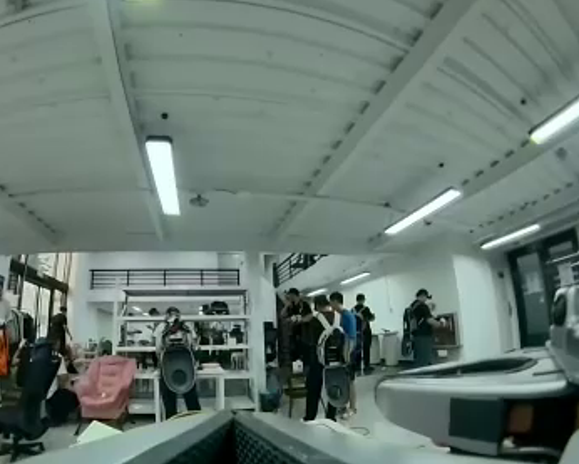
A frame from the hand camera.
Input: Of the spot at pixel column 143, row 109 and the spot at pixel column 412, row 220, which has the smaller depth?
Output: the spot at pixel column 143, row 109
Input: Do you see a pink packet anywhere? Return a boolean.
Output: false
